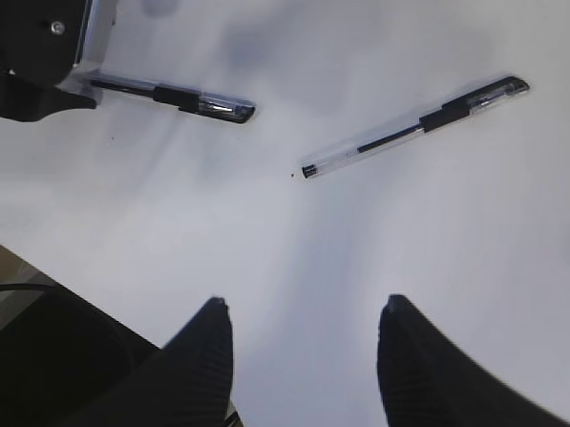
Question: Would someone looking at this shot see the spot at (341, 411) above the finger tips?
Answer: No.

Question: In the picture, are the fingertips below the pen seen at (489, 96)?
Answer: Yes.

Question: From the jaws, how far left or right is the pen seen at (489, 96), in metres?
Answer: Right: 0.121 metres.

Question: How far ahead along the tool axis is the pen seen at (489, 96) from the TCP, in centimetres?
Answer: 19.8 centimetres.

